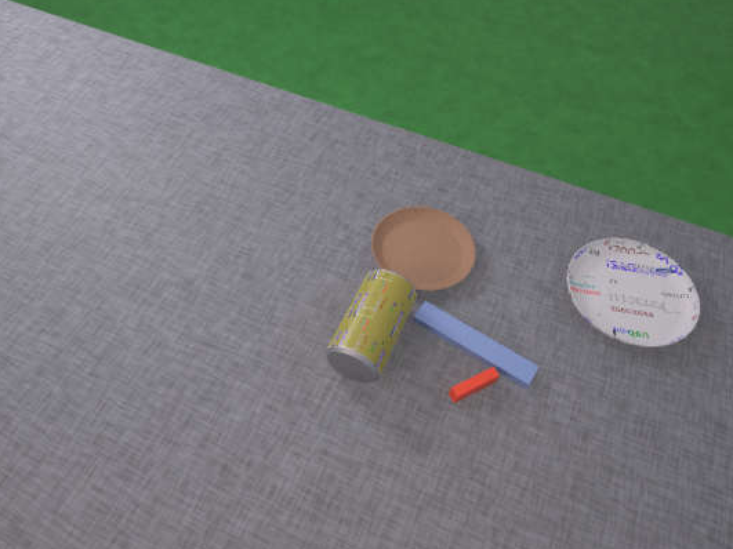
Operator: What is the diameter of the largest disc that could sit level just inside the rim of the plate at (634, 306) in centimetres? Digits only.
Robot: 15.5
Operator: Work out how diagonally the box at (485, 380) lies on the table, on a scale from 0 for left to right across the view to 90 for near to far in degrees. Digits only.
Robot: 30
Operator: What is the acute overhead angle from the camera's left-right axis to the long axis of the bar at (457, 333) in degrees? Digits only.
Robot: 33
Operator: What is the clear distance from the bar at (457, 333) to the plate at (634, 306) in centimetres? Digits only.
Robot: 9.0
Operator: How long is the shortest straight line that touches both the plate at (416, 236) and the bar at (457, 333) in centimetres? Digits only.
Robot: 1.4
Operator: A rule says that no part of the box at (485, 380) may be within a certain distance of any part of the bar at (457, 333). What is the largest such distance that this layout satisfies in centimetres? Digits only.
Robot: 0.8
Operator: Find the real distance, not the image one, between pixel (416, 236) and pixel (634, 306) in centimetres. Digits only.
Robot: 28.1
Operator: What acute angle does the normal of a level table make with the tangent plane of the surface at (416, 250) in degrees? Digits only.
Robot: 90
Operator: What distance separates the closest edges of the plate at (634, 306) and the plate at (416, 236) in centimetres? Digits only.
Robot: 11.4
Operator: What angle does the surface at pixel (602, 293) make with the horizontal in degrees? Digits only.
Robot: 0
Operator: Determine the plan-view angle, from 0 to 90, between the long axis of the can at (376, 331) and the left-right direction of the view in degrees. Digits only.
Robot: 66
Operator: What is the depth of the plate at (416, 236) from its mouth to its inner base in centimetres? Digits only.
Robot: 1.0
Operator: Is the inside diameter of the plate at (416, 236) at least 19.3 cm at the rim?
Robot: no
